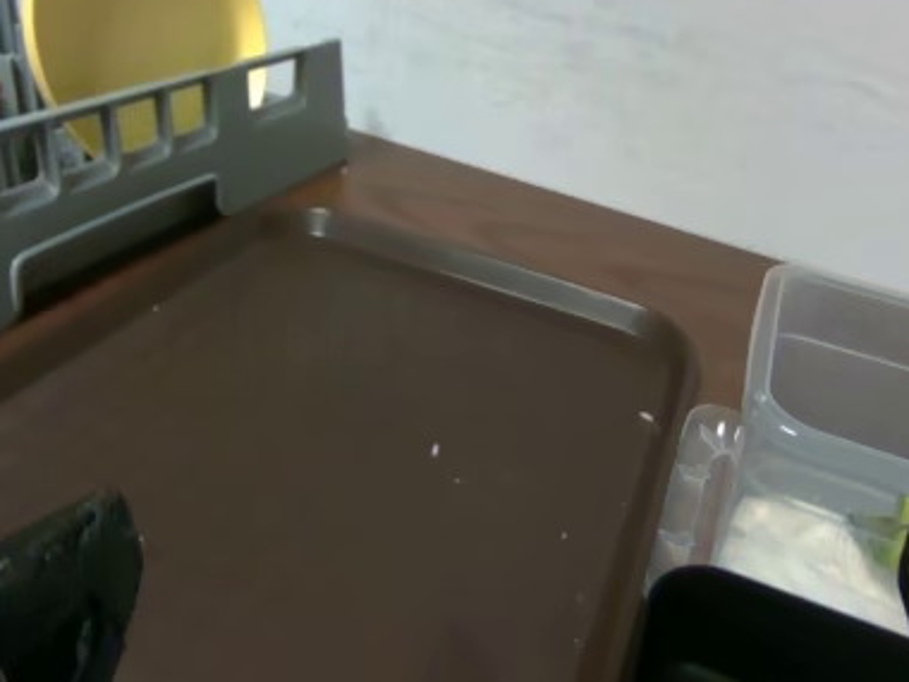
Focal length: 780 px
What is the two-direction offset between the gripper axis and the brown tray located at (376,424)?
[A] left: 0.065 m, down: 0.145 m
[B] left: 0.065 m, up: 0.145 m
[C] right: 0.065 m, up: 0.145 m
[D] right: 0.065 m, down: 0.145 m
A
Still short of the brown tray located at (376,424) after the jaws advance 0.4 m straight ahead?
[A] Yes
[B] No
B
